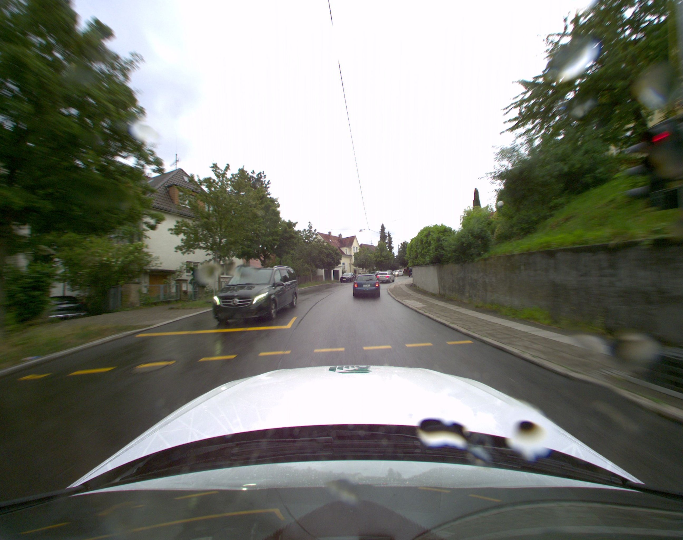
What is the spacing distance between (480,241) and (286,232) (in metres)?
15.1

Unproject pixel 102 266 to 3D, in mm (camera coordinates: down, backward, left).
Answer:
(-79, -13271, 12683)

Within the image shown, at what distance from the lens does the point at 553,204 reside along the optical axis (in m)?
9.63

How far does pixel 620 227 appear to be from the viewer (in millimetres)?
5252

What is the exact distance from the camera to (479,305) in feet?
31.4

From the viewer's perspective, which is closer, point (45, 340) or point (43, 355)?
point (43, 355)

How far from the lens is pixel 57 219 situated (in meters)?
6.48

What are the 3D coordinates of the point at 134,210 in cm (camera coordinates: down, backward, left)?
(-169, -762, 632)

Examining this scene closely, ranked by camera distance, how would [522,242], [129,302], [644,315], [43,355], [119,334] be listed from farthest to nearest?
[129,302], [522,242], [119,334], [43,355], [644,315]

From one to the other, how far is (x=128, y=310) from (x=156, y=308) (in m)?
1.15

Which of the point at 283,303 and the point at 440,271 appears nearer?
the point at 283,303

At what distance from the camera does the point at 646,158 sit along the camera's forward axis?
2899 millimetres

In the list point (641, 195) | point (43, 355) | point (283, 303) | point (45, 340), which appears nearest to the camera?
point (641, 195)

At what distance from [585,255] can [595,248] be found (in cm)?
26

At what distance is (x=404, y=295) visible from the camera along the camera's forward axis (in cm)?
1530

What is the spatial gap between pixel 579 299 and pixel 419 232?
11.9 metres

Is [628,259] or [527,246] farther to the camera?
[527,246]

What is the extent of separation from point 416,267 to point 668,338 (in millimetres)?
16783

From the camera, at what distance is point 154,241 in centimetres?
1917

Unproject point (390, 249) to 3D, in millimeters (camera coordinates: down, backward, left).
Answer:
(-5152, -68453, -11912)

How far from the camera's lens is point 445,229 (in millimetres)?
14028

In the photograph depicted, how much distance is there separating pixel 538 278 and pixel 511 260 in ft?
3.93

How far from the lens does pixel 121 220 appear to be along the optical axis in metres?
6.83
